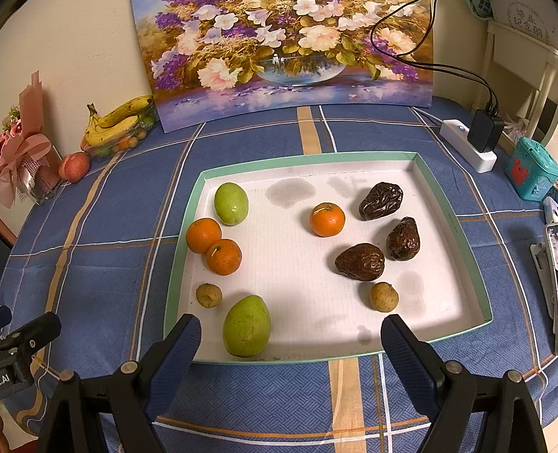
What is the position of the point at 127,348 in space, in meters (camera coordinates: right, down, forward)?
(-0.167, 0.127, 0.201)

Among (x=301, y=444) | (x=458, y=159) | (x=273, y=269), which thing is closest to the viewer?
(x=301, y=444)

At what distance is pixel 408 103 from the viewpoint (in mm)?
418

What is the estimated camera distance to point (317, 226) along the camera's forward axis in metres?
0.241

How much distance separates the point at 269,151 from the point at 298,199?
0.348ft

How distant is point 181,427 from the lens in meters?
0.147

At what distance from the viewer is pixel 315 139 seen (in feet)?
1.154

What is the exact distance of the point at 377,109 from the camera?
0.416 metres

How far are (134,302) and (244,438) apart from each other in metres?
0.189

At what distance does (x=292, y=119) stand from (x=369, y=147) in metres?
0.153

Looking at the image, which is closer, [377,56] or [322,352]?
[322,352]

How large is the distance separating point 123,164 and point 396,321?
1.789 ft

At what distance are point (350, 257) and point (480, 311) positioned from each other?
14.2 centimetres

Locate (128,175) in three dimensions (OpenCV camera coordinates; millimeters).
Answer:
(-289, -104, 397)

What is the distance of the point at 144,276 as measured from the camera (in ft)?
0.839

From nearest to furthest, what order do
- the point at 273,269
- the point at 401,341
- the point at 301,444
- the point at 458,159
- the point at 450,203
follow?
the point at 401,341, the point at 301,444, the point at 273,269, the point at 450,203, the point at 458,159

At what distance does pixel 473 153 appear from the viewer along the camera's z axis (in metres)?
0.288

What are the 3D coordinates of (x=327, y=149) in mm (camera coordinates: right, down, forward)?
(68, -112, 334)

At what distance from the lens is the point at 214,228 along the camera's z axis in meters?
0.247

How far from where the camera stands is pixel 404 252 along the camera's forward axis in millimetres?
202

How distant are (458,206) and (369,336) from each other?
21.3 cm

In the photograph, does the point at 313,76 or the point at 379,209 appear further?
the point at 313,76
